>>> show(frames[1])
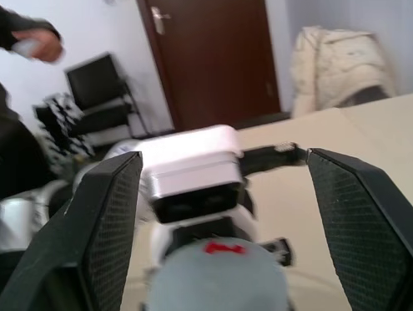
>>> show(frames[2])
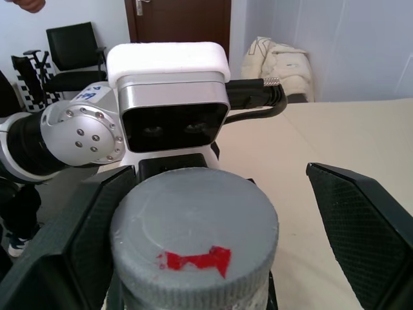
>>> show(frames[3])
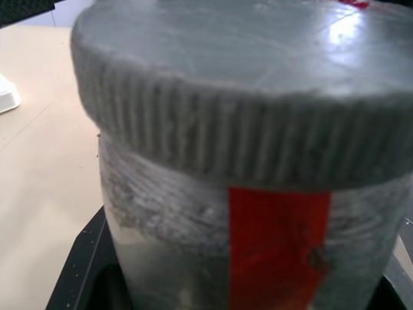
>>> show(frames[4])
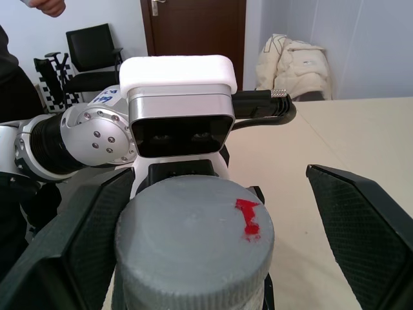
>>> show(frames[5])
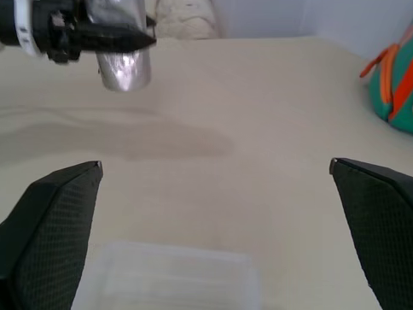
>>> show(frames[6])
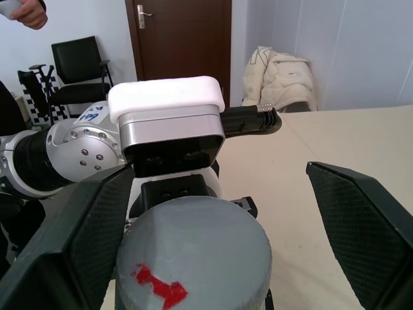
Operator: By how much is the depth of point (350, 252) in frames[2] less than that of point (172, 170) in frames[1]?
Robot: 61 millimeters
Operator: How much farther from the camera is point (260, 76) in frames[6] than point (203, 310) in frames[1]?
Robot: 1134 millimeters
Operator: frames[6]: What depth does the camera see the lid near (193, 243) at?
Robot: 75 millimeters
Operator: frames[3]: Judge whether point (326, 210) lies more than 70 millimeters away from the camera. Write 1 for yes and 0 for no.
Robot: 0
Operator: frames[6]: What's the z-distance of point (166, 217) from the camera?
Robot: 82 millimeters
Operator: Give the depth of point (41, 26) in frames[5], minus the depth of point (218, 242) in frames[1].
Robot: 137 millimeters
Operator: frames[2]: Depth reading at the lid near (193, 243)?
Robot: 63 millimeters
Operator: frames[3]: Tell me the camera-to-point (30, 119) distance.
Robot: 308 millimeters
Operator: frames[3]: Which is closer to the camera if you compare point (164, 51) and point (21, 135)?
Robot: point (164, 51)
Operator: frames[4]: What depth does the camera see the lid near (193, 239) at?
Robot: 70 millimeters
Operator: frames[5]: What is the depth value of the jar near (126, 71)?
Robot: 319 millimeters
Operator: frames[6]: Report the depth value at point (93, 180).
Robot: 76 millimeters
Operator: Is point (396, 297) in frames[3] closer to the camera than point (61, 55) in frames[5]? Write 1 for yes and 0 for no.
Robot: 1
